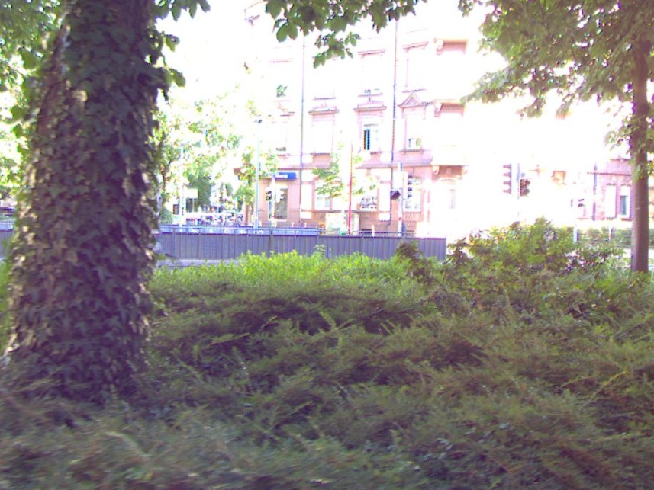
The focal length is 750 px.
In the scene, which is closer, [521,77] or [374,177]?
[521,77]

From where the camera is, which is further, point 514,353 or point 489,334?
point 489,334

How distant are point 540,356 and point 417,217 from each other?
40144 mm

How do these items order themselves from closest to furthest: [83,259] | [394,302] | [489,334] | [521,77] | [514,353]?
[83,259] < [514,353] < [489,334] < [394,302] < [521,77]

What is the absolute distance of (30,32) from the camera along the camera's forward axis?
3.95 metres

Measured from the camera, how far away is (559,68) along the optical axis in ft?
46.3

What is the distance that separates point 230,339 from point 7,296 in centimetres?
211

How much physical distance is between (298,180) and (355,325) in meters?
46.4

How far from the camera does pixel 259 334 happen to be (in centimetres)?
526

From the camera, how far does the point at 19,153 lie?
12.5 feet

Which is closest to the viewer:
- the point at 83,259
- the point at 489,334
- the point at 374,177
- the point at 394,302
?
the point at 83,259

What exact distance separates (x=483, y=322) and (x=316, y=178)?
46.7 meters

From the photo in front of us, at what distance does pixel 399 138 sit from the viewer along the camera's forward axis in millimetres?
48867

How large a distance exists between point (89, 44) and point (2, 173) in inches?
32.5

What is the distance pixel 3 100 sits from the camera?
393cm

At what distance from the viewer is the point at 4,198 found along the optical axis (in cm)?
365

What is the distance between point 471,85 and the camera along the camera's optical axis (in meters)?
13.4

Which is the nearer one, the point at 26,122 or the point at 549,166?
the point at 26,122

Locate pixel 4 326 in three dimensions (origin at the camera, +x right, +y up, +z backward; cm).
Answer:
(-166, -41, -369)

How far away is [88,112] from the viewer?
371 centimetres

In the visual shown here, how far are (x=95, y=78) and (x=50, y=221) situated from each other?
2.43 ft

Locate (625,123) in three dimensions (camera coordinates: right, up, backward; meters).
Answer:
(4.10, 1.65, -11.32)

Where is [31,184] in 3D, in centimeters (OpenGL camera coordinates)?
(-151, 30, -367)
